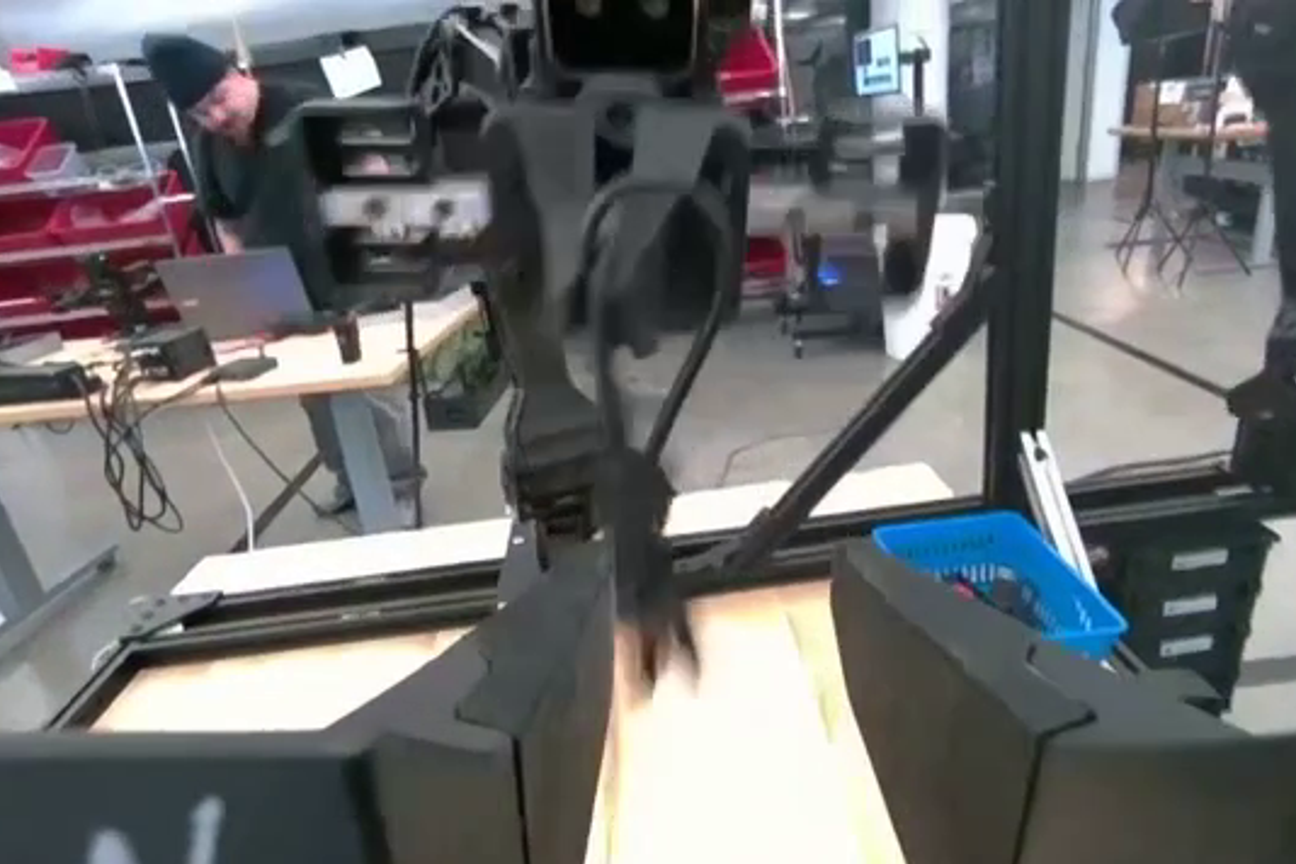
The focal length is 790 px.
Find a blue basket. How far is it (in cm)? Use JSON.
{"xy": [979, 544], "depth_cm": 59.9}
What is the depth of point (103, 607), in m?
2.466
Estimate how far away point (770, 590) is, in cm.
64.2
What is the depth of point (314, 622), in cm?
65.3
